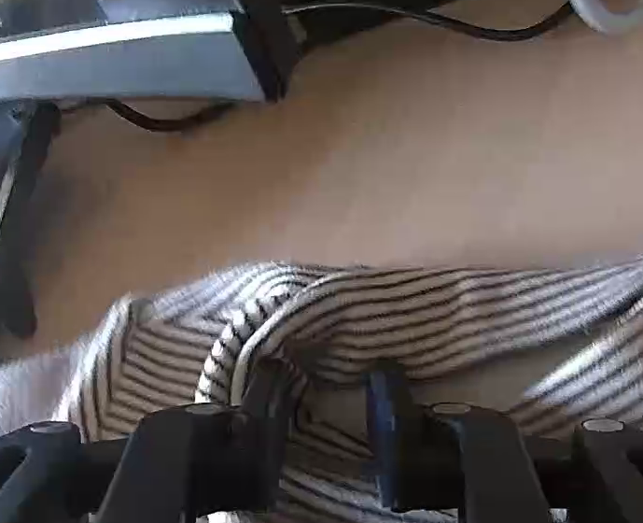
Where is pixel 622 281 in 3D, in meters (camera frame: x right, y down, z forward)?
(0.065, 0.005, 0.140)

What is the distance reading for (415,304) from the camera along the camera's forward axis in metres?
0.152

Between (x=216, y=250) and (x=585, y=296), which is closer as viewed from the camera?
(x=585, y=296)

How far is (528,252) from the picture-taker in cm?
19.1

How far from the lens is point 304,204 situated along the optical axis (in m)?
0.248

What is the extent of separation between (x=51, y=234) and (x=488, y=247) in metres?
0.212

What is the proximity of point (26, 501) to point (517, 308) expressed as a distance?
110 mm

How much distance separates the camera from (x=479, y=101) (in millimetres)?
240

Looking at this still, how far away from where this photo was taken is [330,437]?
0.469 ft

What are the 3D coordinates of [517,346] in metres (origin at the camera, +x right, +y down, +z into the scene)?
(0.042, 0.019, 0.146)

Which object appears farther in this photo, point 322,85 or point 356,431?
point 322,85

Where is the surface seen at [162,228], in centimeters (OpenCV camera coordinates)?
(-6.4, -1.3, 27.8)

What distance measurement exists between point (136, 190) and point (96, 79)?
0.515 ft

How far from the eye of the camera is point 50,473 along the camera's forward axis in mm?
79

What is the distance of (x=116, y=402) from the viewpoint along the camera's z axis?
6.54 inches

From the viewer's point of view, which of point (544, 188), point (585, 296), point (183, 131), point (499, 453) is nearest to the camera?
point (499, 453)

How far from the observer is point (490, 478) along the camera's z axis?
0.080m

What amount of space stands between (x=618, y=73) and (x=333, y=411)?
15.4cm

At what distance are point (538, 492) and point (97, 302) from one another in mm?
225

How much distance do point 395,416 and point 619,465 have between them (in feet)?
0.131

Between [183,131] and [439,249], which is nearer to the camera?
[439,249]

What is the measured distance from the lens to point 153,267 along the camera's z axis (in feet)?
0.870

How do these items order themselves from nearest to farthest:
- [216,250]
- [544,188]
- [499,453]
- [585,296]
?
[499,453], [585,296], [544,188], [216,250]
